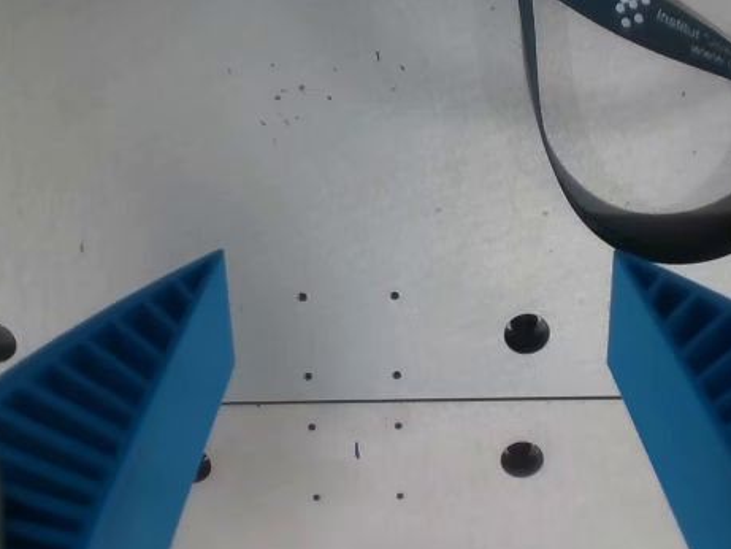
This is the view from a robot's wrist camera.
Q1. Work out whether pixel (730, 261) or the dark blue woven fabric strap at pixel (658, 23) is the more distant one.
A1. pixel (730, 261)

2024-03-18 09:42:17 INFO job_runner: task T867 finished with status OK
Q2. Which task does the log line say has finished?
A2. The log line says task T867 has finished.

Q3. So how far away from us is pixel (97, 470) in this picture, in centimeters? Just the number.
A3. 10.8

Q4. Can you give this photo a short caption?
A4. Gripper over a metal table

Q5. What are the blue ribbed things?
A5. Gripper fingers

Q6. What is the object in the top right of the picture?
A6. A dark lanyard or strap

